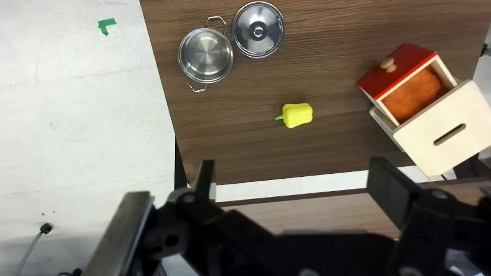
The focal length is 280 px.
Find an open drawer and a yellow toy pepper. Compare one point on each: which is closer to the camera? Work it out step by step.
Open drawer: pixel (403, 66), depth ~ 49.0 cm
Yellow toy pepper: pixel (297, 115), depth ~ 57.1 cm
Compare the depths: 49.0 < 57.1
Answer: open drawer
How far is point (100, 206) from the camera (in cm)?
175.8
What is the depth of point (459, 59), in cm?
54.4
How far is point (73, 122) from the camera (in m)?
1.453
